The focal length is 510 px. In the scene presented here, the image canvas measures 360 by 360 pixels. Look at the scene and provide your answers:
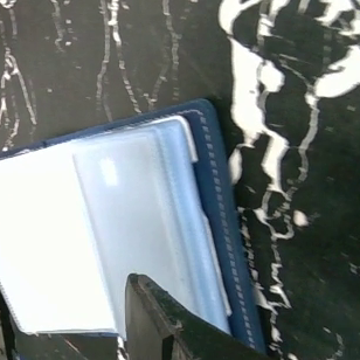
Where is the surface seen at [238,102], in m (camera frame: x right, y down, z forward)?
(0.017, -0.024, 0.169)

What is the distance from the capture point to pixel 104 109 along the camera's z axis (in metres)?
0.217

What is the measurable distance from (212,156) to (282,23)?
0.046 metres

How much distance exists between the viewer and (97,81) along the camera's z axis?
21.5cm

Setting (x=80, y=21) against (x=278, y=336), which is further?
(x=80, y=21)

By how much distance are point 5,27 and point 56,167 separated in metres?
0.082

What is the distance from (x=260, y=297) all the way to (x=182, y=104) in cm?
7.3

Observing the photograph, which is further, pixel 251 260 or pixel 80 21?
pixel 80 21

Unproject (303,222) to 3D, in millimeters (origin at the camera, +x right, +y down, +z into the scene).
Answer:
(36, 13, 165)

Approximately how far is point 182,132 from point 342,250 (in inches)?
2.46

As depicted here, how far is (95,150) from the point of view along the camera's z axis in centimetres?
20.8

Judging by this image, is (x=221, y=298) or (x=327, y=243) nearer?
(x=327, y=243)

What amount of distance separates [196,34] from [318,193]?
2.48 inches

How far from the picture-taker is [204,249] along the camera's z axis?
0.185 metres

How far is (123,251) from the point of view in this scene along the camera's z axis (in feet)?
0.702

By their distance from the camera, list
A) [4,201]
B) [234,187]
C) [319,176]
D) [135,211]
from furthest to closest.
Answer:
[4,201] → [135,211] → [234,187] → [319,176]

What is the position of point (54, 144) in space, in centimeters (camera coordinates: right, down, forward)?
(-6.0, -1.7, 23.9)

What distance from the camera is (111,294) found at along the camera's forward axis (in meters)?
0.231

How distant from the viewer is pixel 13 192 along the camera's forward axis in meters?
0.236

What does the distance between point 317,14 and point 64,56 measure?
0.118 meters

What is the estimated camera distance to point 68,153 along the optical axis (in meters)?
0.223

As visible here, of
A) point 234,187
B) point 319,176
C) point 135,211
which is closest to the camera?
point 319,176

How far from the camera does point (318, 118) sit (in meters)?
0.152
